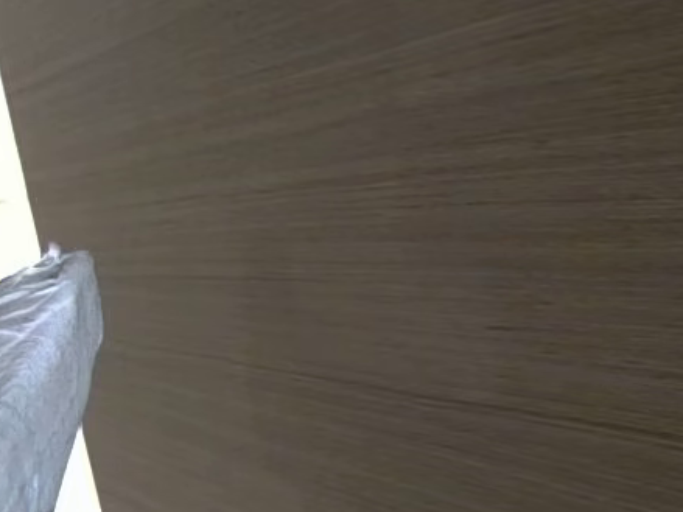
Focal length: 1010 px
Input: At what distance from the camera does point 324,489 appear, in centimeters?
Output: Depth: 19.3 cm.
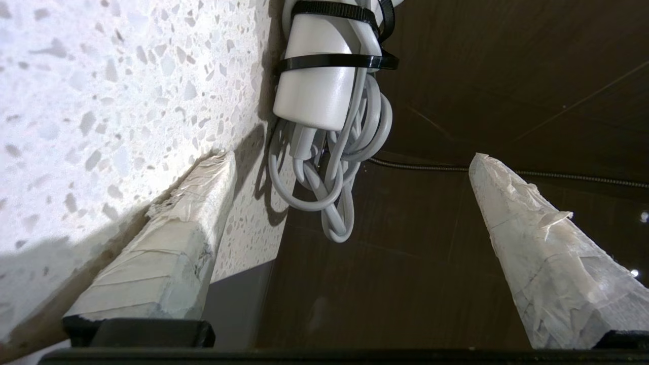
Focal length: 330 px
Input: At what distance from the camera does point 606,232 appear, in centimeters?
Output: Depth: 92.9 cm.
